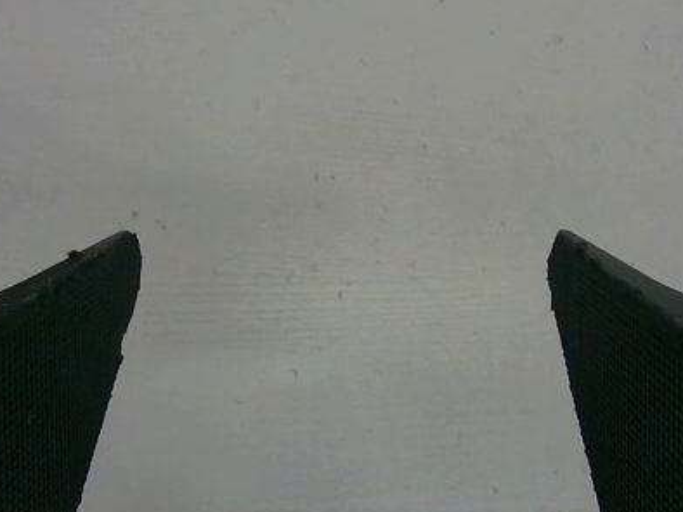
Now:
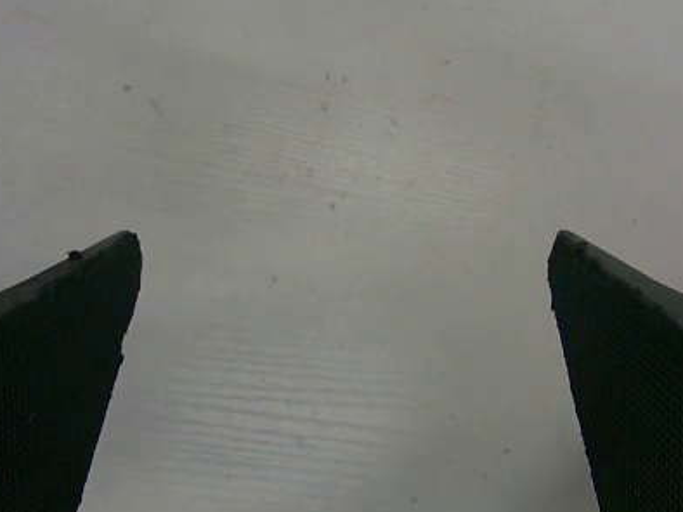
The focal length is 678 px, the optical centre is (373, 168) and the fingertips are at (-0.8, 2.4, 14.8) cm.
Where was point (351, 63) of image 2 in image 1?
[336, 161]
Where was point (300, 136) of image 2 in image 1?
[300, 235]
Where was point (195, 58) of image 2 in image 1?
[193, 179]
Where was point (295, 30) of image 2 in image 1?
[281, 140]
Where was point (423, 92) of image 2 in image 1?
[408, 177]
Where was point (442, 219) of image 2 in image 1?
[445, 292]
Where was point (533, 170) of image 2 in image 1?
[522, 234]
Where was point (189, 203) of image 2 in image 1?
[205, 311]
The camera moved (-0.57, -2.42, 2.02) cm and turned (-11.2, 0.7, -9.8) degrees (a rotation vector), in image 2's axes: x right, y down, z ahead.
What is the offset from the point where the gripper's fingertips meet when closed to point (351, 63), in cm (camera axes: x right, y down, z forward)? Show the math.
In image 1: (336, 161)
Lens distortion: small
Corrected for the turn = (336, 161) rotated by (11.2, -0.7, 9.8) degrees = (340, 20)
Disparity in y = 20 − 63 = -43 px
Pixels from centre = 20 − 168 = -148 px
Depth = (focal length × move down − pixels from centre × move ahead) / disparity = (678 × (-2.42) − (-148) × 2.02) / (-43) = (-1640.76 − (-298.96)) / (-43) = -1341.8 / (-43) = 31.2 cm
Right of the camera = (x − centre x) × depth / focal length = (351 − 373) × 31.2 / 678 = -1.0 cm
Down from the camera = (y − centre y) × depth / focal length = (63 − 168) × 31.2 / 678 = -4.8 cm
Offset = (right, down, depth) − fingertips = (-1.0, -4.8, 31.2) − (-0.8, 2.4, 14.8) = (-0.2, -7.2, 16.4) cm
Between the fingers? no
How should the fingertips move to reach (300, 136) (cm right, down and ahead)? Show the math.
In image 1: (300, 235)
Lens distortion: small
Corrected for the turn = (300, 235) rotated by (11.2, -0.7, 9.8) degrees = (292, 88)
Disparity in y = 88 − 136 = -48 px
Pixels from centre = 88 − 168 = -80 px
Depth = (focal length × move down − pixels from centre × move ahead) / disparity = (678 × (-2.42) − (-80) × 2.02) / (-48) = (-1640.76 − (-161.6)) / (-48) = -1479.16 / (-48) = 30.8 cm
Right of the camera = (x − centre x) × depth / focal length = (300 − 373) × 30.8 / 678 = -3.3 cm
Down from the camera = (y − centre y) × depth / focal length = (136 − 168) × 30.8 / 678 = -1.5 cm
Offset = (right, down, depth) − fingertips = (-3.3, -1.5, 30.8) − (-0.8, 2.4, 14.8) = (-2.5, -3.9, 16.0) cm
Between the fingers? no
